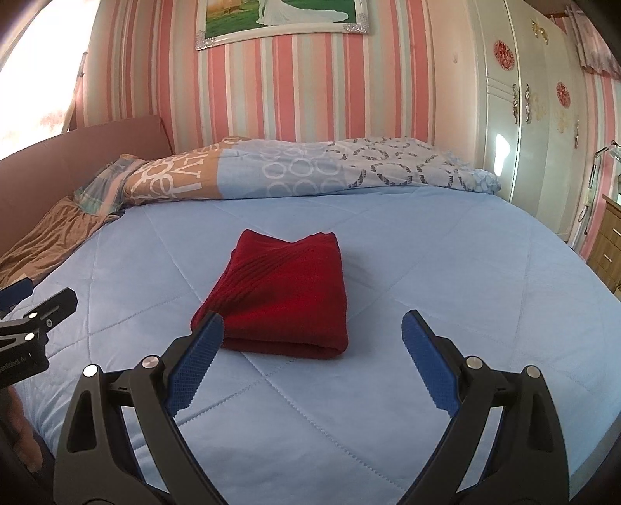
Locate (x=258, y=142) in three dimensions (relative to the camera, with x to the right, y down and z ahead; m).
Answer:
(-0.276, -0.561, 1.157)

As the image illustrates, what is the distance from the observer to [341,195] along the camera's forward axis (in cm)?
85.6

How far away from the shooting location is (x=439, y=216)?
68.1 centimetres

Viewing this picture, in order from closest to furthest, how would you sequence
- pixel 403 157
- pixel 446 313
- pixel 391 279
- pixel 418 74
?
1. pixel 446 313
2. pixel 391 279
3. pixel 403 157
4. pixel 418 74

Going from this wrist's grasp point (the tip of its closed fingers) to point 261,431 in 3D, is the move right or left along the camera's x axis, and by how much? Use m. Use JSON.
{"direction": "left", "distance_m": 0.055}

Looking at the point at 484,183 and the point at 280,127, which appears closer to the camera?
the point at 484,183

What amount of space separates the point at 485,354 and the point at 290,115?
1812 millimetres

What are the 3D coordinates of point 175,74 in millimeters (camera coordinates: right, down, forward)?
(-1117, -1442, 1342)

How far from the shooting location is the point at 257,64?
53.85 inches

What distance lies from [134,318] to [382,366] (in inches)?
16.59

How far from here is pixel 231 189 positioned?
87.5 centimetres

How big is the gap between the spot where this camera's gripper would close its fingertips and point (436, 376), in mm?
74

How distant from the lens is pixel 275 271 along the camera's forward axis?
0.359 meters

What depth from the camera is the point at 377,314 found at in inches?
14.02

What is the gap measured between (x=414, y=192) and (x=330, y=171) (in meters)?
0.339

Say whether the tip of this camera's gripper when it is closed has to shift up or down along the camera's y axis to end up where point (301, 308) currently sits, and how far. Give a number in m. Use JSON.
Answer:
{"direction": "down", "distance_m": 0.037}

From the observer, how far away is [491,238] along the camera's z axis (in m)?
0.557

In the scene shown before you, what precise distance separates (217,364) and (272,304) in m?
0.113

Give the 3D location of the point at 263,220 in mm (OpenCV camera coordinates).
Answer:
(-144, -87, 711)

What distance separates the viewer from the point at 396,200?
81.0 centimetres

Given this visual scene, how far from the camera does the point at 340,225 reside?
0.652 metres

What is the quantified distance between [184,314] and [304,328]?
228mm

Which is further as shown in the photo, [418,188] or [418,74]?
[418,74]

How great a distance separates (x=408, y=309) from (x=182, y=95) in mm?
2129

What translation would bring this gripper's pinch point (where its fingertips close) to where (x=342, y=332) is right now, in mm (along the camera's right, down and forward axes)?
(37, 64, 147)

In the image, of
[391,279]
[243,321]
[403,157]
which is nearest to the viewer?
[243,321]

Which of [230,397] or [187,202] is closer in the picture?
[230,397]
